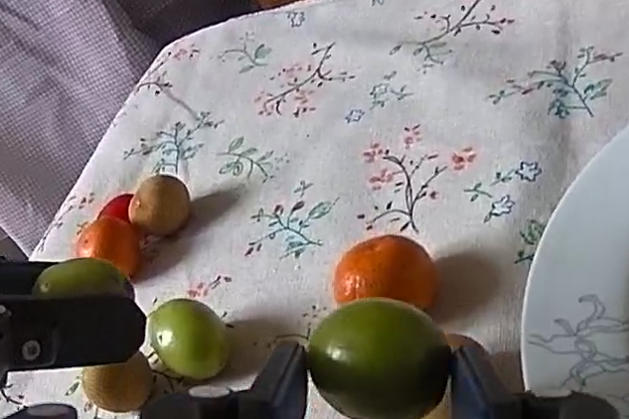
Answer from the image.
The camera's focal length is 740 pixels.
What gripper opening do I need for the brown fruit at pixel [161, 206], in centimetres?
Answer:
2.8
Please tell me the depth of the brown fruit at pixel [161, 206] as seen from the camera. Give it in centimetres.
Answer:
31.8
